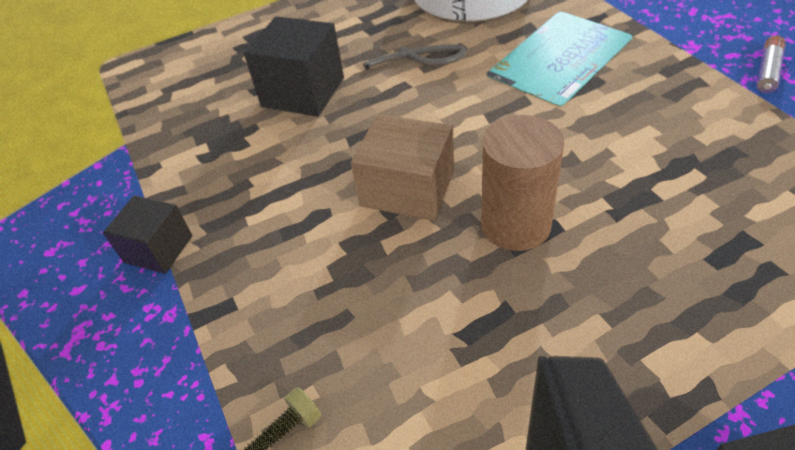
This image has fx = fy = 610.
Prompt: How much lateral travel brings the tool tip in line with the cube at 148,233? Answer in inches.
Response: left 3.8

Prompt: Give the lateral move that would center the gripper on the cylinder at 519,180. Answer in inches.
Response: right 2.7

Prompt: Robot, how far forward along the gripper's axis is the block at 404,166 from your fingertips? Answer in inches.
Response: 7.4

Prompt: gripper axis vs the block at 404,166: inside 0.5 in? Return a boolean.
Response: false

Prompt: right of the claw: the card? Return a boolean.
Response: true

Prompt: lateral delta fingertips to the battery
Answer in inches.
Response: right 8.9

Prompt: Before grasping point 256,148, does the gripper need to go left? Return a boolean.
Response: true

